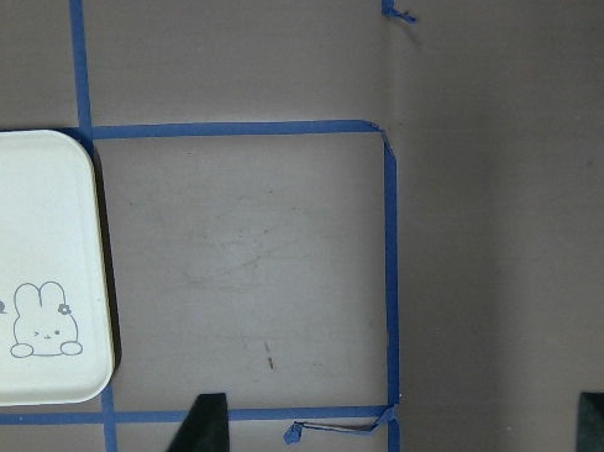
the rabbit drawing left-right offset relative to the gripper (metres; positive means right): -0.279
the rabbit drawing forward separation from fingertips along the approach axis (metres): 0.304
